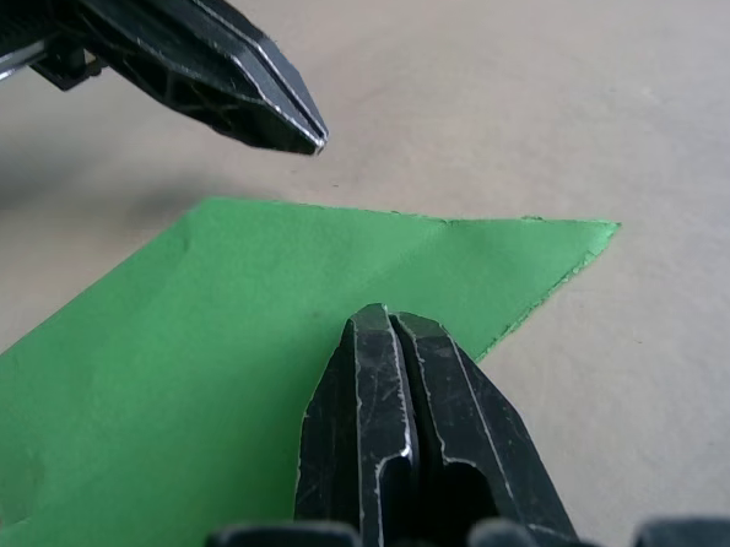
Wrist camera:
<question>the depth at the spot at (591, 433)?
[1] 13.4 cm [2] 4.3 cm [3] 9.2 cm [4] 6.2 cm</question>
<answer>3</answer>
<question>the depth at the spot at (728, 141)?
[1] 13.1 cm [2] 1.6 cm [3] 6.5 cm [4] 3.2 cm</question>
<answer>1</answer>
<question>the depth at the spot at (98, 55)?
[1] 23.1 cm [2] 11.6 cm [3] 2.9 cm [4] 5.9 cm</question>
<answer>2</answer>
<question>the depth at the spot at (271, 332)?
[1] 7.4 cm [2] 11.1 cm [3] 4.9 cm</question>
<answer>2</answer>
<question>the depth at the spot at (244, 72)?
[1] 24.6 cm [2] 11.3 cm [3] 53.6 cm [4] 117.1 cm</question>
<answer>2</answer>
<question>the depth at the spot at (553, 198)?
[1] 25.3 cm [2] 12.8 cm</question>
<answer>2</answer>
